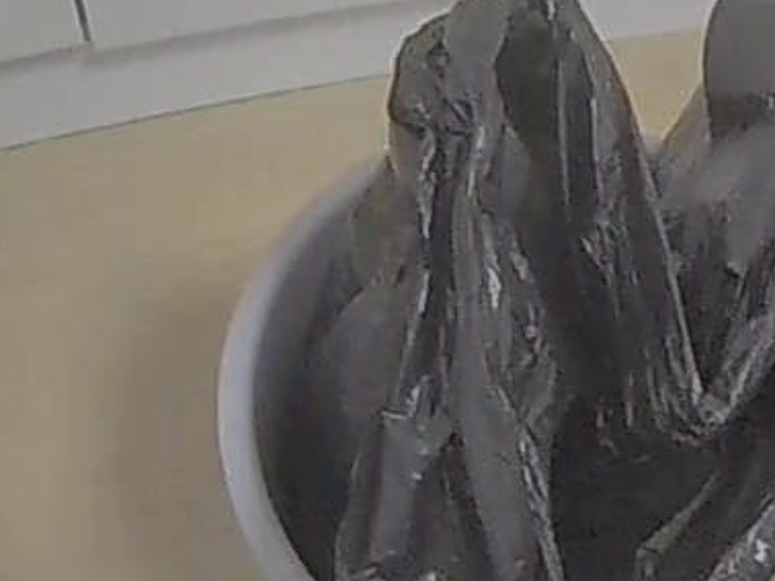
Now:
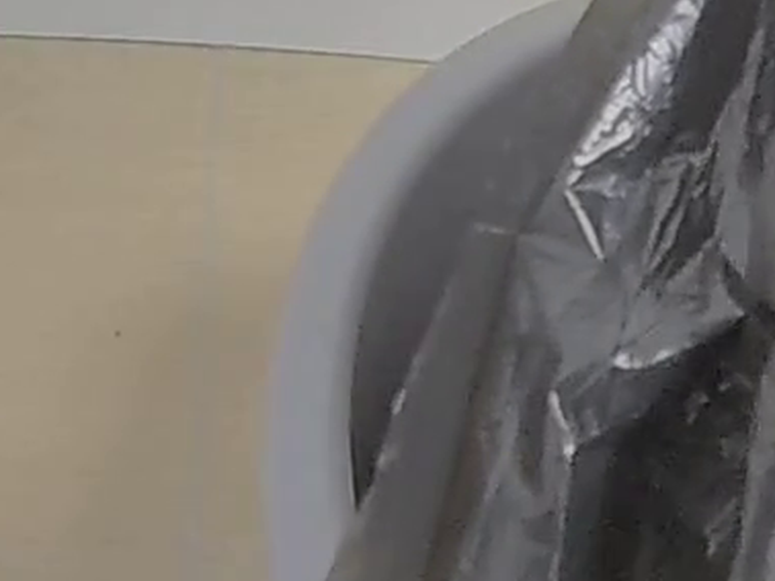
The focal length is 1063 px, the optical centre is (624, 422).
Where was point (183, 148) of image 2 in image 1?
[105, 218]
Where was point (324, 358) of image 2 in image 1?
[242, 441]
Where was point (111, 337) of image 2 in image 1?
[97, 374]
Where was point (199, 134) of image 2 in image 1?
[114, 203]
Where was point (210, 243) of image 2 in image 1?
[145, 286]
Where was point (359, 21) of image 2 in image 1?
[208, 84]
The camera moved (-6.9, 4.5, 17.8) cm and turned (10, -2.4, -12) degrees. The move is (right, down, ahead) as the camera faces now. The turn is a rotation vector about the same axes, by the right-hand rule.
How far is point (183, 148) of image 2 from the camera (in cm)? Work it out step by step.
In image 1: (105, 218)
Lens distortion: too large to triangulate
Estimated depth ≈ 44.5 cm
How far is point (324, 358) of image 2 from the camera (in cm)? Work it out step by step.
In image 1: (242, 441)
Lens distortion: too large to triangulate
Estimated depth ≈ 13.5 cm
